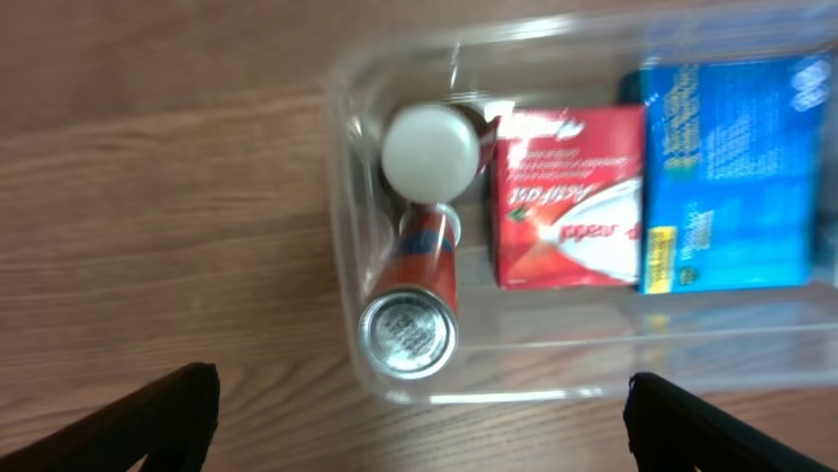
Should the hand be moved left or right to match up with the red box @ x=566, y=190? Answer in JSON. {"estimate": "right"}
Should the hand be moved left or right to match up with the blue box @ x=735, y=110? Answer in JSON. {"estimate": "right"}
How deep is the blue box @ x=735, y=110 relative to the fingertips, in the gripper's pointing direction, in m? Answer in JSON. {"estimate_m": 0.131}
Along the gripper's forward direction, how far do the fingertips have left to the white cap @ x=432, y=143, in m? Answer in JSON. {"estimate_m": 0.052}
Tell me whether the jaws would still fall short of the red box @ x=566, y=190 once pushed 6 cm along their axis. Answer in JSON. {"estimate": true}
